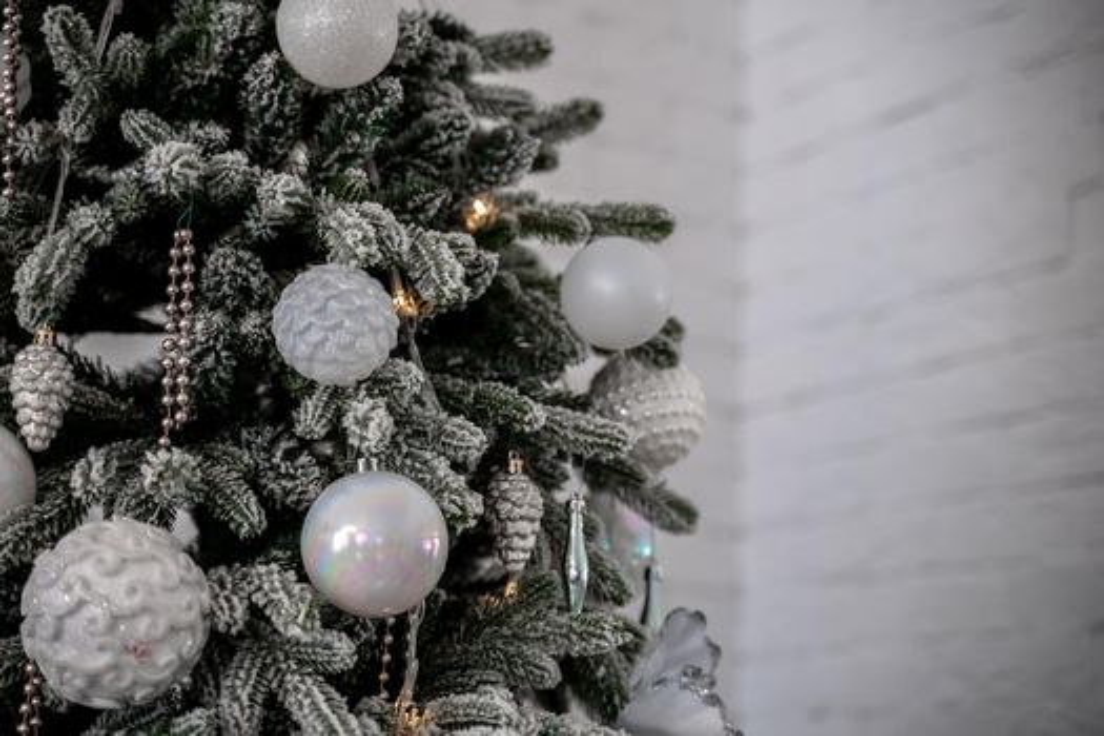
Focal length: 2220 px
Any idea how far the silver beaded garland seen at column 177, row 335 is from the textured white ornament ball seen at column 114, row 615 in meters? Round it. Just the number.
0.18

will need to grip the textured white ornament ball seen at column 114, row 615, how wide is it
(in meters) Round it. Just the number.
0.10

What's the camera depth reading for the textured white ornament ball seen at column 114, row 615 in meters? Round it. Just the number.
1.15

